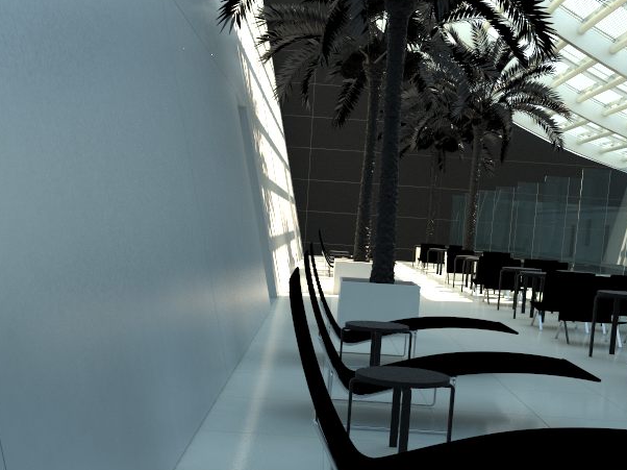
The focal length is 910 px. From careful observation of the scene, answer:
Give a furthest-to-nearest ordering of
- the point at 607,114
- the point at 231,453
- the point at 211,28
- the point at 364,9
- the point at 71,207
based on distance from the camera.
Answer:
the point at 607,114, the point at 211,28, the point at 364,9, the point at 231,453, the point at 71,207

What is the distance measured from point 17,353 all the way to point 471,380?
6046 millimetres

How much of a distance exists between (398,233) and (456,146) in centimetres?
504

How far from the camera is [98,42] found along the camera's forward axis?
4803mm

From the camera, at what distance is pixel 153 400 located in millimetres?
4575

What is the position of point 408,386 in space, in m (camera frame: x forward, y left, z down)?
(4.98, -0.53, 0.84)

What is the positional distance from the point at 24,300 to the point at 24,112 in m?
0.76

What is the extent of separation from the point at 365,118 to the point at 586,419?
99.3 feet

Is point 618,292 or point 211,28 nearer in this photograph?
point 618,292

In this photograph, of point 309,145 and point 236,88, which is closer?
point 236,88

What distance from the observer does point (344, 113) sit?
19.4 metres

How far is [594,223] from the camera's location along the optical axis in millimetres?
16918

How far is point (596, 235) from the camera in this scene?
1692 cm

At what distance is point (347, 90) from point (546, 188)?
15.6ft

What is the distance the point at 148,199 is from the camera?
5.41 metres

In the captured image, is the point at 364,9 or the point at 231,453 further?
the point at 364,9

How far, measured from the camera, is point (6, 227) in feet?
9.57

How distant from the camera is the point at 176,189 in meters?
6.54

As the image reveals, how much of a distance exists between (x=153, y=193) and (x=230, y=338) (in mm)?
2858

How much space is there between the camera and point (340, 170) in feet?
120

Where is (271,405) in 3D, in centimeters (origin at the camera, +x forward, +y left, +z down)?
(660, 31, 126)

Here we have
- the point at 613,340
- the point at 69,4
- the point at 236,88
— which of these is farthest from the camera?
the point at 236,88

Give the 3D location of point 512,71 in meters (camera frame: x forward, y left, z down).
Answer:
(24.71, -5.31, -4.30)
